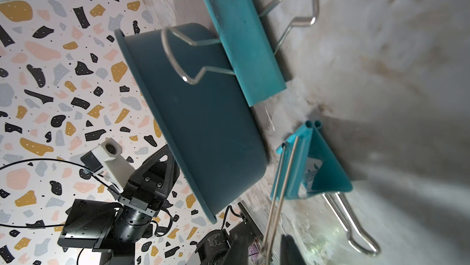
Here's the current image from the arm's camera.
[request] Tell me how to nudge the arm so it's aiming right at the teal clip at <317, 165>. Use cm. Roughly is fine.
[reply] Right: 2 centimetres, then up: 3 centimetres.
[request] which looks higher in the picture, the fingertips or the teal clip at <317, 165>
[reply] The teal clip at <317, 165>.
